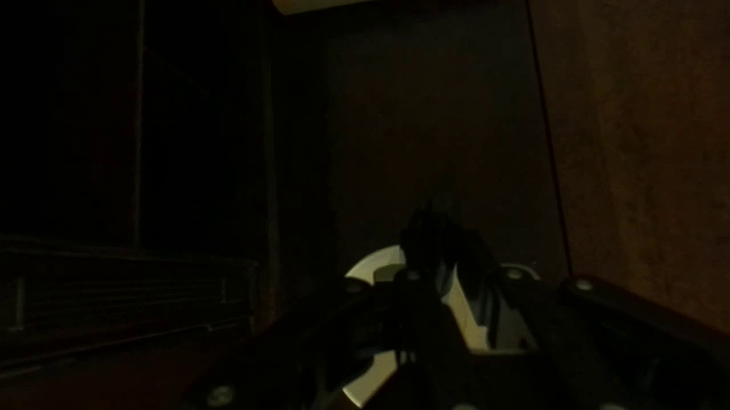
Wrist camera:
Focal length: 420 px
Give me the depth of point <283, 273>. Answer: 34.4 centimetres
Depth to point <51, 390>, please. Answer: 17.2 centimetres
Pick the nearer of point <446, 369> and point <100, 388>. Answer: Point <446, 369>
Could you check if point <61, 331> is closer to the camera than 30 centimetres? Answer: Yes
